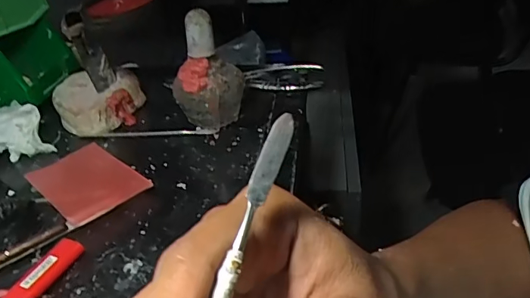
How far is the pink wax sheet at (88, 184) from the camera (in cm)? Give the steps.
Opposite edges: (25, 175), (152, 186)
True size ~ 11.9 cm
Size in the image = sqrt((152 - 25)**2 + (186 - 175)**2) = 127 px
Focal length ~ 480 px
Depth = focal length * true size / size in the image = 480 * 11.9 / 127 = 45.0 cm
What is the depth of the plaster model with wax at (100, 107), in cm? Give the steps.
Opposite edges: (51, 99), (146, 99)
True size ~ 10.6 cm
Size in the image = 146 - 51 = 95 px
Depth = focal length * true size / size in the image = 480 * 10.6 / 95 = 53.6 cm
